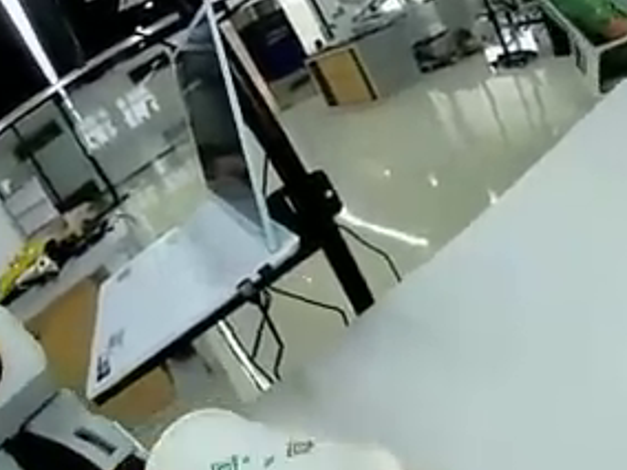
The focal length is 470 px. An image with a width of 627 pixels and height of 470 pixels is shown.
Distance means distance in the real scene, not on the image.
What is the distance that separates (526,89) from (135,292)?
361.2 centimetres

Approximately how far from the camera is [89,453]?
193 mm

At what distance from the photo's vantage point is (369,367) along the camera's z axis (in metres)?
0.495

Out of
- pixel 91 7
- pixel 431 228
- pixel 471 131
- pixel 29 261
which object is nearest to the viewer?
pixel 29 261

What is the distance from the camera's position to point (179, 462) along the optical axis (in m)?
0.172

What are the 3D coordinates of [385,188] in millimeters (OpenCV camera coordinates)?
(459, -296, 2937)

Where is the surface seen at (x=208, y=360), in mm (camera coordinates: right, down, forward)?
(-477, 578, 2036)

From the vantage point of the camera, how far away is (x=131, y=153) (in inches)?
209.77

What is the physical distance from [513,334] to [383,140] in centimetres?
348.5

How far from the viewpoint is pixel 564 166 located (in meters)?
0.662

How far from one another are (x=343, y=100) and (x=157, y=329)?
5043 millimetres

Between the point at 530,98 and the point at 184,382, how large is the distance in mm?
3072

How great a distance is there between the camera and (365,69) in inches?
182.72

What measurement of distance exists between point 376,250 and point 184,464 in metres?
2.193

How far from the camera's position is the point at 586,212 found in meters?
0.539

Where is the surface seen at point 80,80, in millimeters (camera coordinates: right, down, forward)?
(-2795, -1940, 4944)

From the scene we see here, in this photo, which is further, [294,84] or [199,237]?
[294,84]

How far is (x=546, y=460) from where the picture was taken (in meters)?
0.302

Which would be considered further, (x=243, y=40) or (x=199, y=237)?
(x=243, y=40)

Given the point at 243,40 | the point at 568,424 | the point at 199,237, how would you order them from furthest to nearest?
the point at 243,40
the point at 199,237
the point at 568,424

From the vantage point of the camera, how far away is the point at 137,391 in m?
1.824

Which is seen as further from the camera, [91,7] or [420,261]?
[91,7]

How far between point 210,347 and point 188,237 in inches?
62.54
